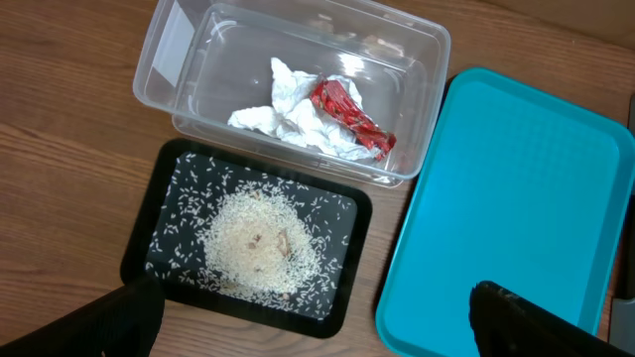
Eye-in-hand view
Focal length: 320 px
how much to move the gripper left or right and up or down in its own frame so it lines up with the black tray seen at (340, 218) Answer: right: 1.2 inches / down: 6.6 inches
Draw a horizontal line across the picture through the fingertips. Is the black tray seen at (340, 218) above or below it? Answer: above
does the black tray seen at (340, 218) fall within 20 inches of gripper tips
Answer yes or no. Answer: yes
